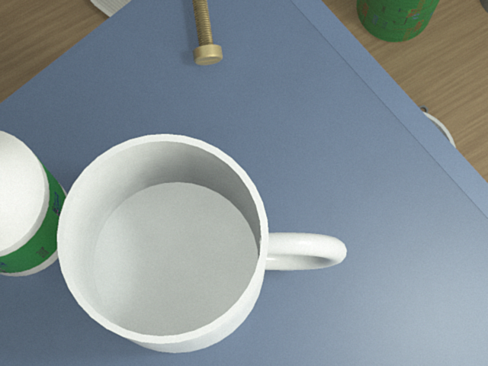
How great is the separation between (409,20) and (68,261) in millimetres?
598

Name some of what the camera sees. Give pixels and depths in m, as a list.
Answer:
- mug (174, 243): 0.539 m

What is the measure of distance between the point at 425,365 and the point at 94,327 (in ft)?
0.547

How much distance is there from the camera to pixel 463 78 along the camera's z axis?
1.033m

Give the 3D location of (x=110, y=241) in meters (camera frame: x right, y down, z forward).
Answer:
(-0.067, 0.030, 0.539)

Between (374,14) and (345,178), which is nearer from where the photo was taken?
(345,178)

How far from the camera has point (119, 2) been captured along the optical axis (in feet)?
3.394

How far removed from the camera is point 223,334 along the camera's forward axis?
0.503 m

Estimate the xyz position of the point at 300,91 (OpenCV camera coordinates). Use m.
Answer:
(0.029, -0.048, 0.559)

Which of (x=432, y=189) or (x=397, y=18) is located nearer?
(x=432, y=189)

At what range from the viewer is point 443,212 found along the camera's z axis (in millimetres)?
546

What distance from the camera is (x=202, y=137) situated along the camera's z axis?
1.818 ft

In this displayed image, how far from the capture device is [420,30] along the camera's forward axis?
40.19 inches

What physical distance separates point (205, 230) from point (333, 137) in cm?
8.3

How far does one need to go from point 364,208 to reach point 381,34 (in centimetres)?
50.4

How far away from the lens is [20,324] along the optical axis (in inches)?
21.06

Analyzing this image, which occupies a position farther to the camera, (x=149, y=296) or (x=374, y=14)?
(x=374, y=14)

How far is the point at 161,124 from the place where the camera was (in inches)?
21.87
